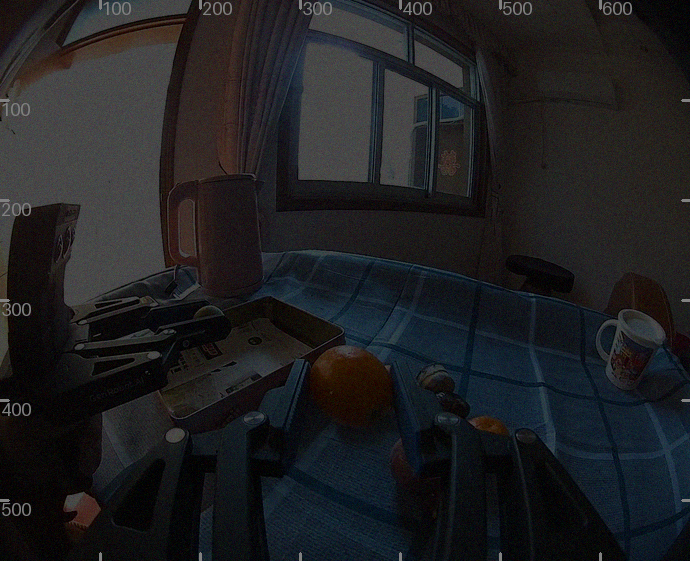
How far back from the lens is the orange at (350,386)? The orange at (350,386) sits about 10.0 cm away.
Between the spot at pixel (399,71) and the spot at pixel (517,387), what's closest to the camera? Pretty sure it's the spot at pixel (517,387).
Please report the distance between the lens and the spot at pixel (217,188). Roughly 42.5 cm from the viewpoint.
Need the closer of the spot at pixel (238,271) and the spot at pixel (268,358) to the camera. It's the spot at pixel (268,358).
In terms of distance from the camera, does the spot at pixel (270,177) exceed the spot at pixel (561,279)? No.
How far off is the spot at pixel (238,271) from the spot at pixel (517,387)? Close to 49.3 cm.
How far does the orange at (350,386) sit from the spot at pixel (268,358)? It comes to 23.3 cm.
